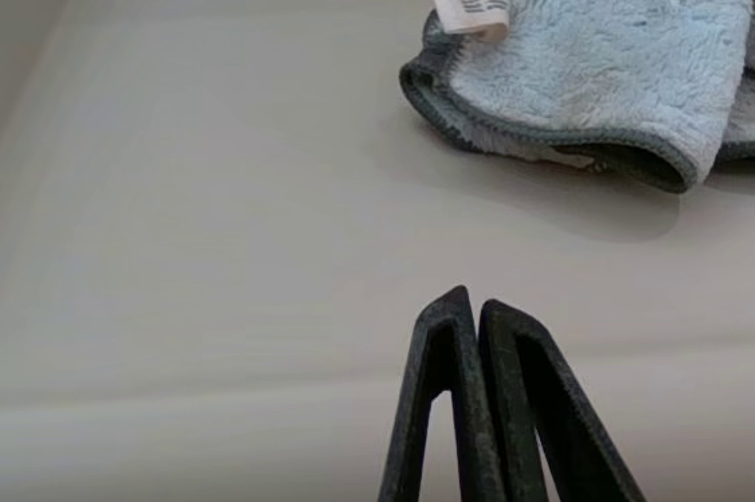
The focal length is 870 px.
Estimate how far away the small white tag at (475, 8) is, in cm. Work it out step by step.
Actual size ≈ 2.3 cm
Endpoints: (435, 8), (508, 8)
Size in the image = 508 - 435 = 73 px
Distance from the camera = focal length · actual size / size in the image = 870 · 2.3 / 73 = 27.4 cm
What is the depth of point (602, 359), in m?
0.222
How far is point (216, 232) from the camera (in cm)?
26.7
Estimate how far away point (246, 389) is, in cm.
21.5
